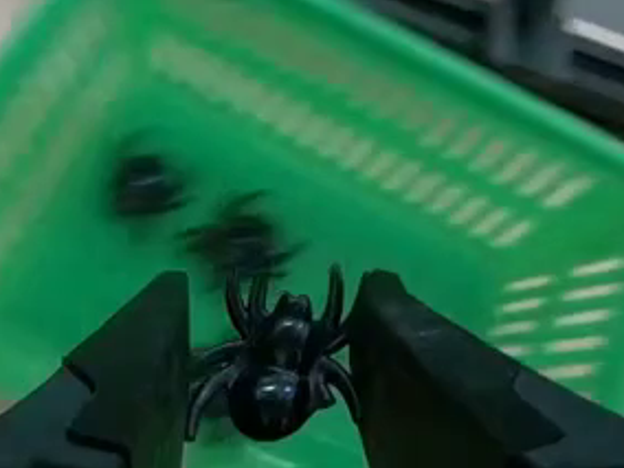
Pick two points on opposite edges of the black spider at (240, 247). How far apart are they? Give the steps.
Physical size ≈ 2.2 cm
Edges: (211, 268), (273, 226)
Size in pixels = √((273 − 211)² + (268 − 226)²) = 75 px
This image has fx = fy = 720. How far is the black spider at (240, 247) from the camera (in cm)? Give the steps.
Depth = focal length × physical size ÷ size in pixels = 720 × 2.2 ÷ 75 = 21.1 cm
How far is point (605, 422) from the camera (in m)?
0.065
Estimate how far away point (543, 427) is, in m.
0.064
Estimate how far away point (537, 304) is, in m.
0.189
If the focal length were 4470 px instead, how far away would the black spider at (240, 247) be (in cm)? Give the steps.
Depth = focal length × physical size ÷ size in pixels = 4470 × 2.2 ÷ 75 = 131.1 cm
